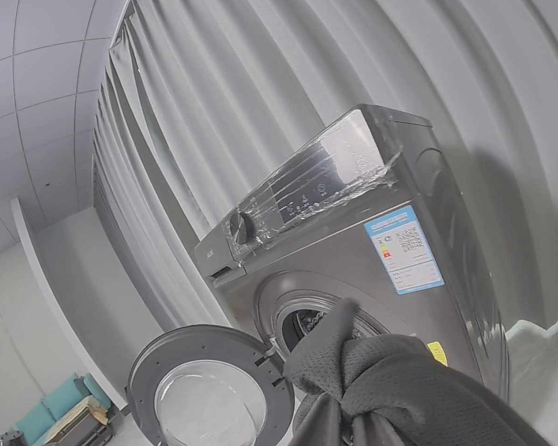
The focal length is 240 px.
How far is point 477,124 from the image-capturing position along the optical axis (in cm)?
53.8

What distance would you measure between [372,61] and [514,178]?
556mm

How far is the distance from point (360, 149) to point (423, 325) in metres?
0.26

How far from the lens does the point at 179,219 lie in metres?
1.66

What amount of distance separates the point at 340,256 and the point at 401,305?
0.374 feet

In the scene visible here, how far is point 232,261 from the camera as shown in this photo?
540 millimetres

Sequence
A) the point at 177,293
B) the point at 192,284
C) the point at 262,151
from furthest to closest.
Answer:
the point at 177,293, the point at 192,284, the point at 262,151

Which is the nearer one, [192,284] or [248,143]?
[248,143]

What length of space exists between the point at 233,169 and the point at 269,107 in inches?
14.44

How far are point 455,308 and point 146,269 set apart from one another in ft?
9.13

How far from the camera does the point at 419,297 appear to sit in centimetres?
27.7

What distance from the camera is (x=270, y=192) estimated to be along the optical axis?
1.319 feet

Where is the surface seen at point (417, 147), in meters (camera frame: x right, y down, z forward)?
(0.208, -0.126, 0.339)

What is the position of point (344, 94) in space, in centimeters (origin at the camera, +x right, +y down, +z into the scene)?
(20.6, -45.1, 79.0)

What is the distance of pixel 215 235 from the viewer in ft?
1.88

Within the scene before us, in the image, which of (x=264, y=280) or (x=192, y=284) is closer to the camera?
(x=264, y=280)

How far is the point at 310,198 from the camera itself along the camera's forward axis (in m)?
0.34

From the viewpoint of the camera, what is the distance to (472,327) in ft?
0.84

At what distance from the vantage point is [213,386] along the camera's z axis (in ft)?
1.81

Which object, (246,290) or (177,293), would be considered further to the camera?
(177,293)

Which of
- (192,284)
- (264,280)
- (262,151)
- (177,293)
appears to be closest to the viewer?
(264,280)

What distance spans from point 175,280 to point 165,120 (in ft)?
3.92

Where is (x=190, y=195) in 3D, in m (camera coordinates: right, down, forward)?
(-0.564, -0.181, 1.579)
